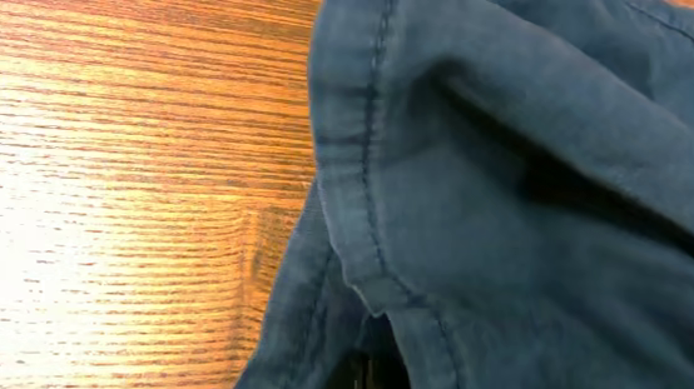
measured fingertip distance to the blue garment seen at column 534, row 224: 6.8 centimeters.
